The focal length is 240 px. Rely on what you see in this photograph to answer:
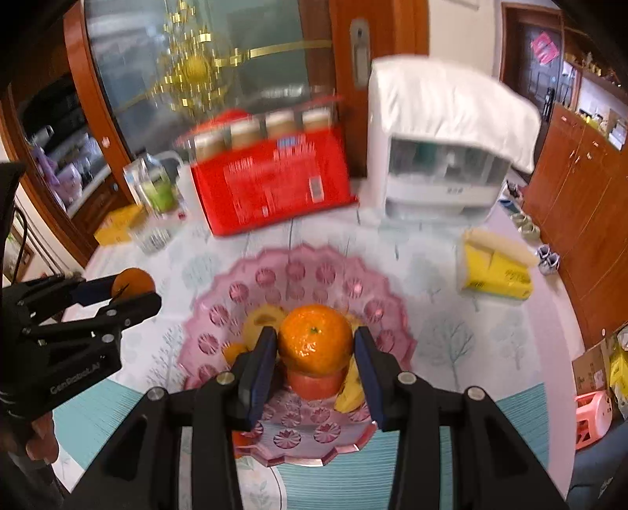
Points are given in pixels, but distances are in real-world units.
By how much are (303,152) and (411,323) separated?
12.90 inches

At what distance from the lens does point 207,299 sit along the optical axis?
29.8 cm

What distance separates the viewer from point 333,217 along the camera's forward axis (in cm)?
46.3

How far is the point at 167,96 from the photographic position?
386 mm

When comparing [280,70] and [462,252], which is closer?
[462,252]

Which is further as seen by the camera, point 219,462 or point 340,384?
point 340,384

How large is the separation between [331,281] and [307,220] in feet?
0.591

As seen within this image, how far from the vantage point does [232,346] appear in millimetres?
269

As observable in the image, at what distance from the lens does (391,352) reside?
9.79 inches

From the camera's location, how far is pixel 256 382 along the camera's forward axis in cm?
7.8

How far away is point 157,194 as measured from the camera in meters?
0.483

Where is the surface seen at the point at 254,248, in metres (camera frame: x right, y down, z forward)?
(-0.113, -0.039, 0.434)

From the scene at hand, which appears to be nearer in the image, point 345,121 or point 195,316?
point 195,316

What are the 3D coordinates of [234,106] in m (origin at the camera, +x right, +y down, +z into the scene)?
(-0.184, -0.374, 0.435)

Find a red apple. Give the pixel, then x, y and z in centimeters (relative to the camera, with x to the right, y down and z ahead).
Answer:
(316, 385), at (0.1, 12.1, 23.1)

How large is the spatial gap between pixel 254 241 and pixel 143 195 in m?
0.390

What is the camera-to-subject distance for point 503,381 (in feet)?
0.779

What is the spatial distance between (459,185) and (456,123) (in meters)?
0.116
